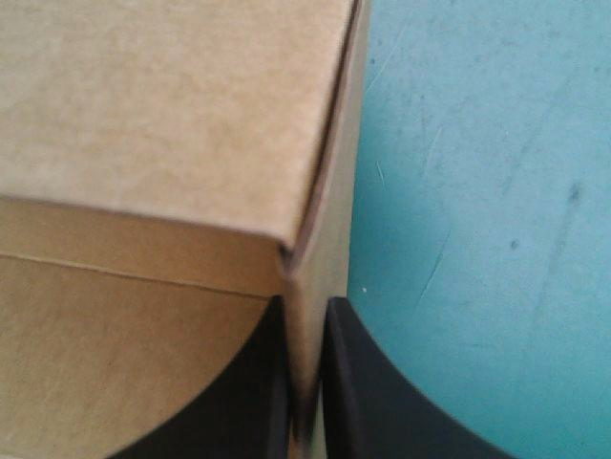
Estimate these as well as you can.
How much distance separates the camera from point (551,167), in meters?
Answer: 0.225m
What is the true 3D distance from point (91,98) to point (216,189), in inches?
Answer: 1.4in
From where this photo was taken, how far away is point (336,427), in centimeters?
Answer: 8.0cm
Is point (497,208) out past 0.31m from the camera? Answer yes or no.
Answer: No
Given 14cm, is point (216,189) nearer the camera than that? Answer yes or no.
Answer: Yes
